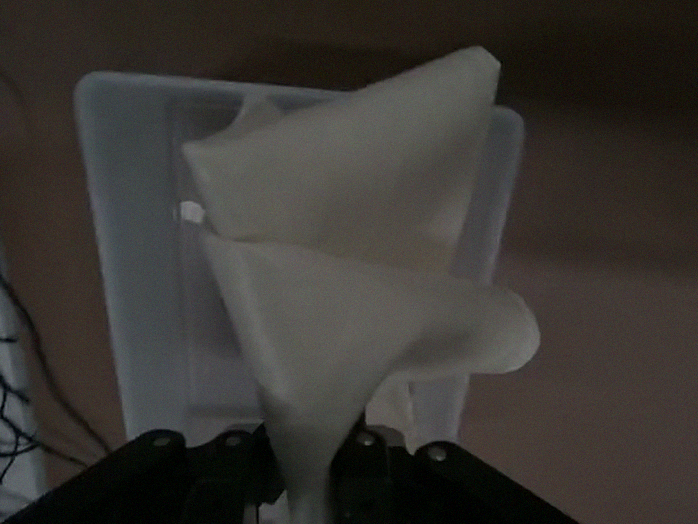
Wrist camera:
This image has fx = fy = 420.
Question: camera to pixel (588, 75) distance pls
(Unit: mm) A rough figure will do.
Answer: Approximately 312 mm

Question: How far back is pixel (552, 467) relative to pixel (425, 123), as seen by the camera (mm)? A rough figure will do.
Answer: Approximately 323 mm

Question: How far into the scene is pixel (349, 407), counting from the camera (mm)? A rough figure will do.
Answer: Approximately 113 mm

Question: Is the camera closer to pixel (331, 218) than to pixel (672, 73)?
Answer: Yes

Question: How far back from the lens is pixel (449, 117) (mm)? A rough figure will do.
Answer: Approximately 143 mm

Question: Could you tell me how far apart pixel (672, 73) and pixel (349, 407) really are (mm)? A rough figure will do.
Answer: Approximately 360 mm

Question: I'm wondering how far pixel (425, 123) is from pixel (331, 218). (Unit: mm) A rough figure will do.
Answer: Approximately 46 mm

